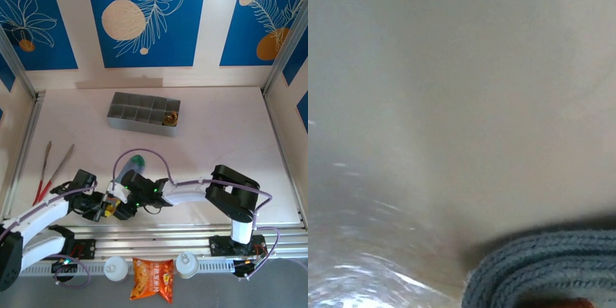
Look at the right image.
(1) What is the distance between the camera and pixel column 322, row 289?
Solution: I'd say 6.6 centimeters.
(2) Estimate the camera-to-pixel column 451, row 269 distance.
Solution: Pixel column 451, row 269 sits about 6.9 centimeters away.
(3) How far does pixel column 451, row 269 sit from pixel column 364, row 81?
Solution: Estimated: 4.0 centimeters.
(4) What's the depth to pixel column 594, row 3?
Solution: Looks like 3.9 centimeters.
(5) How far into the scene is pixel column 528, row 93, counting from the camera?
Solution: 4.5 centimeters from the camera.
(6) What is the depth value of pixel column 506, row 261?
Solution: Roughly 6.4 centimeters from the viewpoint.
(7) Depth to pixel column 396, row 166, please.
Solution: 4.9 centimeters from the camera.
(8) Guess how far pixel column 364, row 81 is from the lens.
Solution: Roughly 4.1 centimeters.
